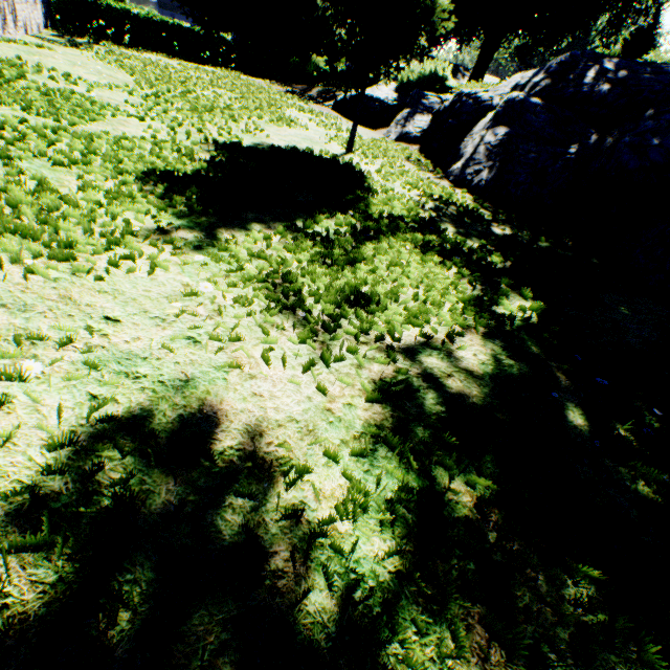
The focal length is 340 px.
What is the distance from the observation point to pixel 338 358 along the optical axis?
212 centimetres

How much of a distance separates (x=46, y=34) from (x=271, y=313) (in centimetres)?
1578

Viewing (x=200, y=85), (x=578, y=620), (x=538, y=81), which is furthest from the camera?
(x=200, y=85)

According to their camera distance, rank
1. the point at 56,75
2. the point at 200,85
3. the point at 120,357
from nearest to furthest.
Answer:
the point at 120,357, the point at 56,75, the point at 200,85

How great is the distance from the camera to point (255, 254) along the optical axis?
2.85 metres

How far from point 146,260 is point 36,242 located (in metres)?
0.61

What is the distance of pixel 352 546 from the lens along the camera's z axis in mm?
1287

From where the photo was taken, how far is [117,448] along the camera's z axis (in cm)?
139

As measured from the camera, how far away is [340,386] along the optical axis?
1.98m

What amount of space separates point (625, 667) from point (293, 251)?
310cm

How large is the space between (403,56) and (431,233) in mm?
4623

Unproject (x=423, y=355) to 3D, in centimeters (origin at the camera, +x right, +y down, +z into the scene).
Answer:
(63, 15, 239)

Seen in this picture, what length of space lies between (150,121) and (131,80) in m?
4.11

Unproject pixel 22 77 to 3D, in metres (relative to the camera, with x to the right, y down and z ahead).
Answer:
(-4.57, -3.76, 4.90)

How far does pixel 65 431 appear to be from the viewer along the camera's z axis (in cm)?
136

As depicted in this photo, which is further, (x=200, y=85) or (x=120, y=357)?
(x=200, y=85)

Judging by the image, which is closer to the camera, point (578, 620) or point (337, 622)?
point (337, 622)

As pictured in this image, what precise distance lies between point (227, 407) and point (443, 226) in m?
4.28

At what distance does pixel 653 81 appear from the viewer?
681 cm

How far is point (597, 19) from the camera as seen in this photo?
3541 cm

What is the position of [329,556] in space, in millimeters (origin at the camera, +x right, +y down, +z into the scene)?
(-22, 847, 1282)

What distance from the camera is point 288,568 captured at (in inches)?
48.0

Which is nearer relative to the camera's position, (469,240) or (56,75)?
(469,240)
